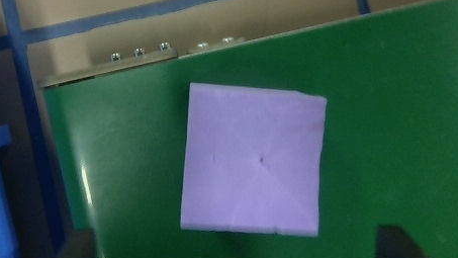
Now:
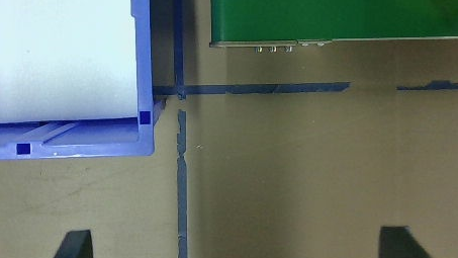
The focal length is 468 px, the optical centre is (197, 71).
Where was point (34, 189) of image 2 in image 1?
out of view
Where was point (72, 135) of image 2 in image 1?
out of view
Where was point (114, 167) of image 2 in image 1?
out of view
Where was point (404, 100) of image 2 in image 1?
out of view
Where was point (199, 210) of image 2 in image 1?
out of view
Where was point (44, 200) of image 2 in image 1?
out of view
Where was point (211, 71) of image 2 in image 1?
out of view
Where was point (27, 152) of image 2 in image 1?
out of view
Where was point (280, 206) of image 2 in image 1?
out of view
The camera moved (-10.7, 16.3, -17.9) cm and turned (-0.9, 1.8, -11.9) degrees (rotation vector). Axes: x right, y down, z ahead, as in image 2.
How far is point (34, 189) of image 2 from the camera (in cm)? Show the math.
Same point in image 1: out of view, so can't triangulate
Depth ≈ 50.0 cm
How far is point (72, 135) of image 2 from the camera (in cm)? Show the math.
Same point in image 1: out of view, so can't triangulate
Depth ≈ 40.2 cm
